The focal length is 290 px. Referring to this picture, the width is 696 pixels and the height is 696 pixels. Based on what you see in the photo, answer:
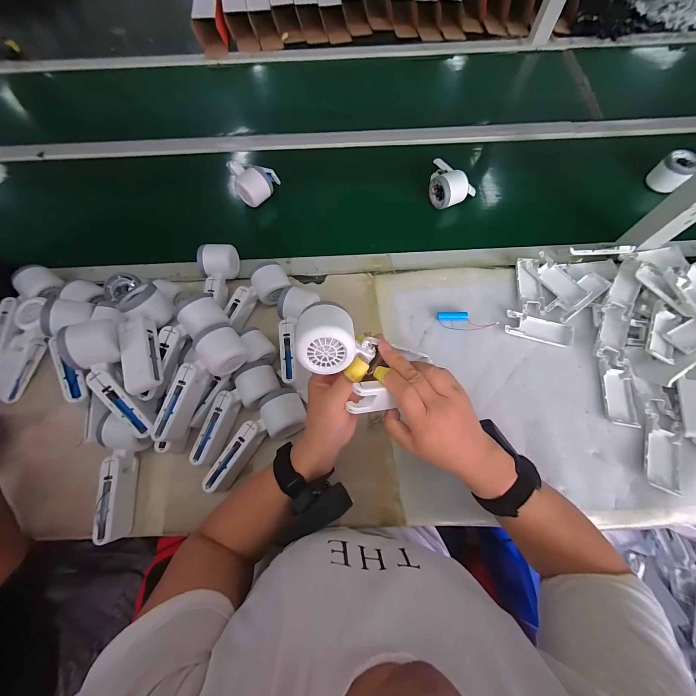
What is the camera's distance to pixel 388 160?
0.591 m

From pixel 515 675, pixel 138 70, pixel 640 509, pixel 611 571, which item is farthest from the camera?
pixel 138 70

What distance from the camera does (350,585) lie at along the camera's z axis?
248 mm

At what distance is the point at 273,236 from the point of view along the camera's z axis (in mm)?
636

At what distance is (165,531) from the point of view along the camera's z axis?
390 millimetres

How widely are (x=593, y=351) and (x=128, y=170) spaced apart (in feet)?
3.903

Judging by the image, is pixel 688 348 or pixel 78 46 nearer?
pixel 688 348

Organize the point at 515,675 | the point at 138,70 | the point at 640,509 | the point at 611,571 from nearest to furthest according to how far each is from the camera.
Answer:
1. the point at 515,675
2. the point at 611,571
3. the point at 640,509
4. the point at 138,70

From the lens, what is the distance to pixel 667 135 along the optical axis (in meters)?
0.553

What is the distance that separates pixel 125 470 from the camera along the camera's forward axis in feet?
1.276

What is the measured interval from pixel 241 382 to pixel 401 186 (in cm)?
49.7

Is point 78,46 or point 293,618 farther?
point 78,46

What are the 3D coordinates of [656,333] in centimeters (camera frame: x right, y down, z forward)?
(46.9, -2.2, 44.6)

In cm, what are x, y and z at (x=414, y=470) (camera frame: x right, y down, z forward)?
(9.4, 17.3, 41.3)

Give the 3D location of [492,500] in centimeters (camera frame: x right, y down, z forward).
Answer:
(14.6, 15.4, 29.6)

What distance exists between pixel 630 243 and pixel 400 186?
16.44 inches

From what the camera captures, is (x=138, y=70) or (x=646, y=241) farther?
(x=138, y=70)

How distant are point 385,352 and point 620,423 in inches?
15.23

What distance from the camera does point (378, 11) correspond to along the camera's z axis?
75.7 centimetres

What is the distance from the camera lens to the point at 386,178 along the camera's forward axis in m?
0.599

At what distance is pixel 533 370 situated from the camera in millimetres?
462

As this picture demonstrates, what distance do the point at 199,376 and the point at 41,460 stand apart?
25.9cm

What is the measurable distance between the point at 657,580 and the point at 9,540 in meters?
0.909
